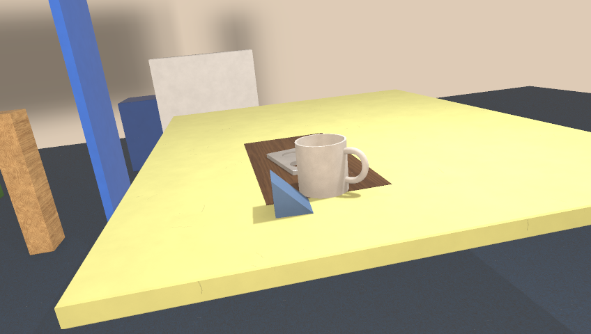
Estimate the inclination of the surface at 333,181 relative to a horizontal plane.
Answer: 90 degrees.
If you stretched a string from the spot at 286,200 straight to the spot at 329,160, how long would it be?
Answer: 4 inches.
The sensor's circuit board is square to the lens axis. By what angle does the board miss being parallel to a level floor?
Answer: 72 degrees.
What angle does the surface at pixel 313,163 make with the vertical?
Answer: 0 degrees.
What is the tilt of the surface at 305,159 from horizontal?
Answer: 90 degrees.
